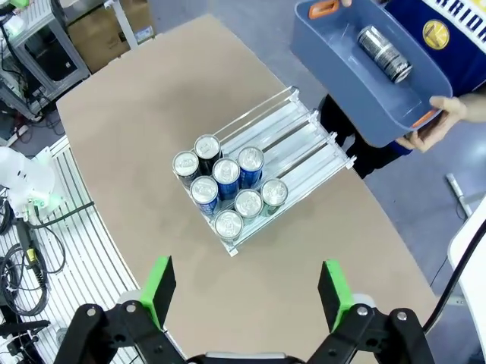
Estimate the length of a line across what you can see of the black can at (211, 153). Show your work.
True size: about 4.6 cm
Endpoints: (198, 157), (220, 151)
Size in the image = sqrt((220 - 198)^2 + (157 - 151)^2) = 23 px
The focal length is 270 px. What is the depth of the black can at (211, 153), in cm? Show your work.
Distance from the camera = focal length * true size / size in the image = 270 * 4.6 / 23 = 54.0 cm
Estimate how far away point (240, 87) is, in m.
0.713
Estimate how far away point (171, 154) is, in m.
0.663
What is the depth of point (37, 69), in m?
1.271
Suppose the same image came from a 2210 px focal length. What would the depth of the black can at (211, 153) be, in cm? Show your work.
Distance from the camera = focal length * true size / size in the image = 2210 * 4.6 / 23 = 442.0 cm
